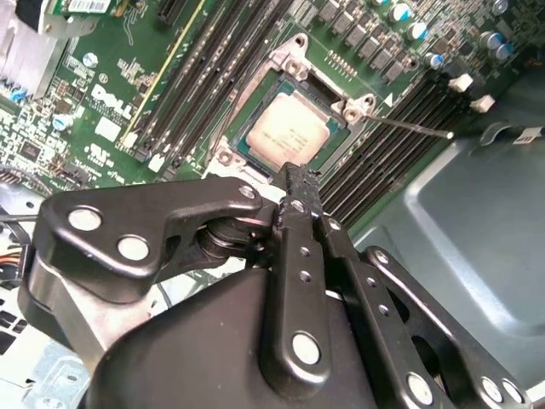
Operator: how far apart the surface at (395, 271) and the surface at (306, 239)
Answer in metres. Round it. Return JSON.
Robot: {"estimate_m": 0.04}
Operator: how far apart the surface at (300, 77) and the surface at (104, 270)
Answer in metres. Round it. Return JSON.
Robot: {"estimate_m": 0.17}
Operator: how far apart the surface at (40, 278) and the surface at (432, 273)
Answer in metres. Round it. Return JSON.
Robot: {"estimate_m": 0.18}
Operator: Tell me the distance from the viewpoint to the surface at (395, 271). Answer in metres. Round it. Return JSON.
Robot: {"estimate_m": 0.11}
